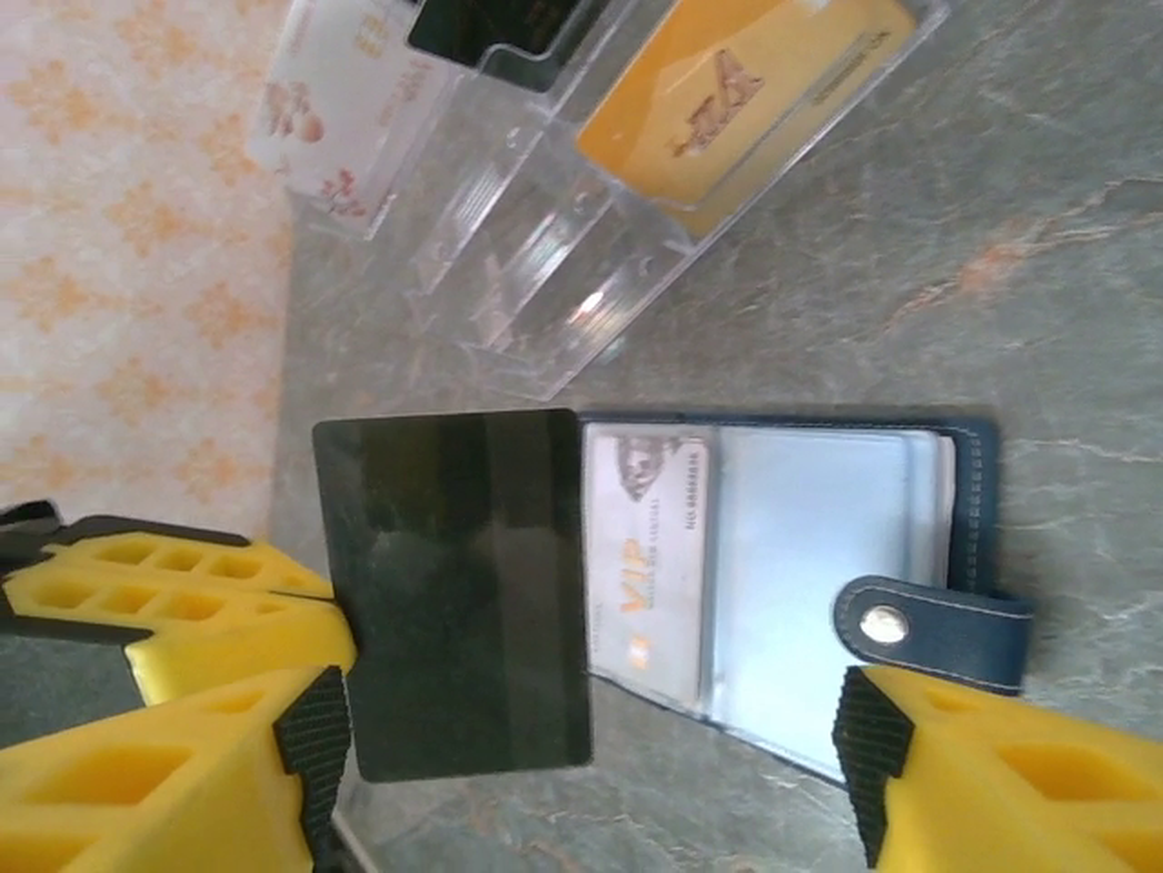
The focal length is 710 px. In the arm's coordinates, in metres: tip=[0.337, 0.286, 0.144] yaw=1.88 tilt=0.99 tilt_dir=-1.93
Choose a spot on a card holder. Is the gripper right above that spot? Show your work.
Card holder: at (827, 546)
Spot straight below the gripper: (936, 613)
Offset right in the image ≈ -0.036 m
Offset up in the image ≈ 0.013 m
Image right, in the arm's axes = (cos(yaw), sin(yaw)) = (cos(1.88), sin(1.88)) = (-0.304, 0.953)
Image up, in the arm's axes = (-sin(yaw), cos(yaw)) = (-0.953, -0.304)
Move = offset right * image right + offset up * image up = -0.036 * (-0.304, 0.953) + 0.013 * (-0.953, -0.304) = (-0.001, -0.038) m
Goal = tip + move = (0.337, 0.286) + (-0.001, -0.038) = (0.336, 0.248) m
Length of the move = sqrt((-0.001)^2 + (-0.038)^2) = 0.038 m
Lined up (within 0.02 m)? 0.038 >= 0.02, so no
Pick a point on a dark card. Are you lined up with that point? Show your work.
Dark card: at (464, 592)
Spot straight below the gripper: (936, 613)
Offset right in the image ≈ -0.061 m
Offset up in the image ≈ 0.006 m
Image right, in the arm's axes = (cos(yaw), sin(yaw)) = (cos(1.88), sin(1.88)) = (-0.304, 0.953)
Image up, in the arm's axes = (-sin(yaw), cos(yaw)) = (-0.953, -0.304)
Move = offset right * image right + offset up * image up = -0.061 * (-0.304, 0.953) + 0.006 * (-0.953, -0.304) = (0.013, -0.060) m
Goal = tip + move = (0.337, 0.286) + (0.013, -0.060) = (0.350, 0.226) m
Length of the move = sqrt(0.013^2 + (-0.060)^2) = 0.061 m
Lined up (within 0.02 m)? 0.061 >= 0.02, so no
